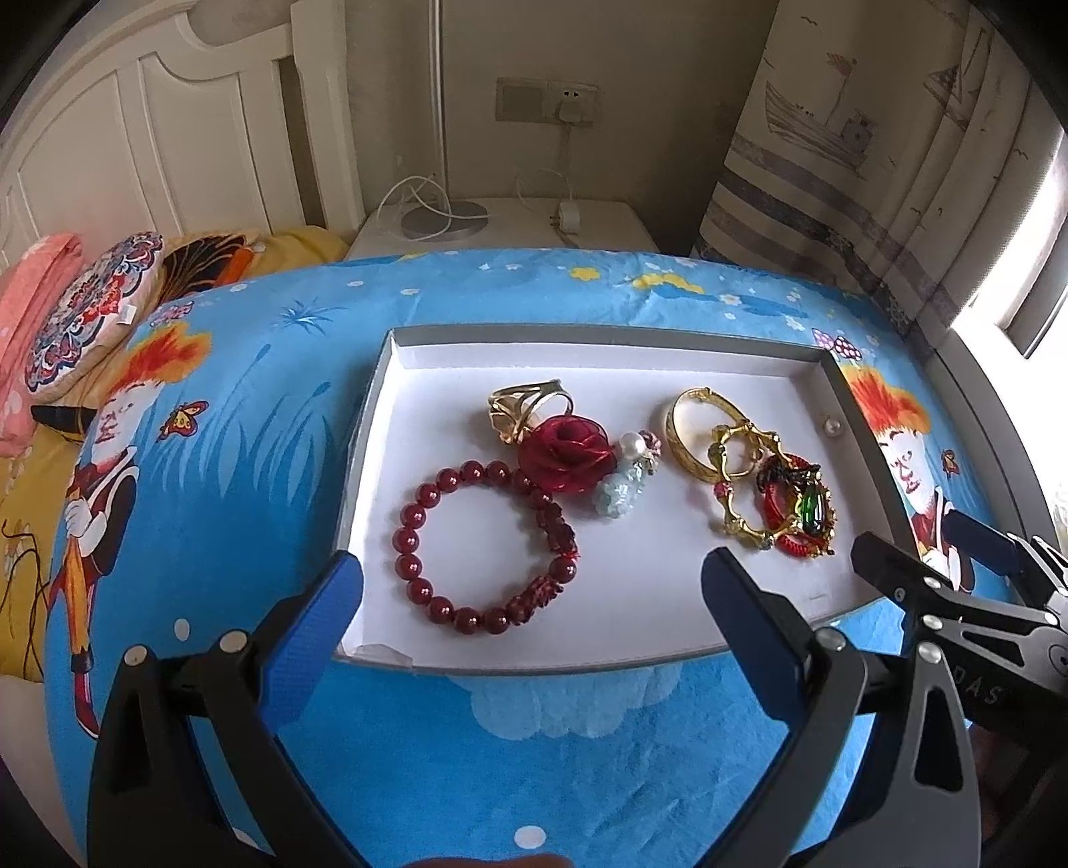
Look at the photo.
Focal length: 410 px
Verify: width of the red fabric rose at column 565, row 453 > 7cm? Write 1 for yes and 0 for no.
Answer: 0
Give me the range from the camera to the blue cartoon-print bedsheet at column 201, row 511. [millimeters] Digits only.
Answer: 175
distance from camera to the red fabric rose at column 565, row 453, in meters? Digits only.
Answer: 0.182
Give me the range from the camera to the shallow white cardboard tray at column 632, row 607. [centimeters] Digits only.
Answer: 16.6
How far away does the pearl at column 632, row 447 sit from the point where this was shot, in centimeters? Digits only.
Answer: 18.1
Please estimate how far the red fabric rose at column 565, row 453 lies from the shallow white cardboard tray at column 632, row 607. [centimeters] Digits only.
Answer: 7.5
